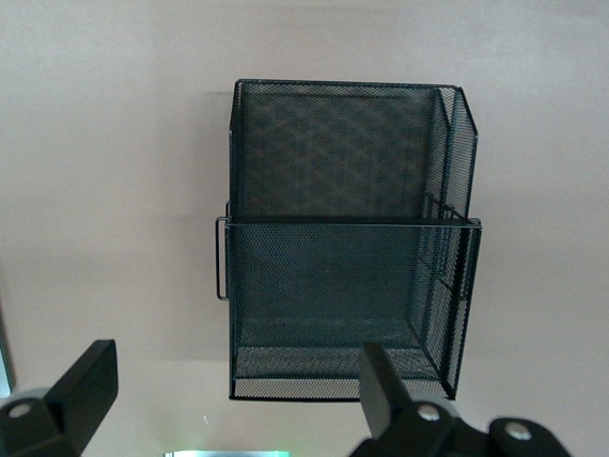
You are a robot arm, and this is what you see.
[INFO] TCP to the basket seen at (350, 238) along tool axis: 38.6 cm
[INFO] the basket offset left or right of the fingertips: 12.3 cm to the right
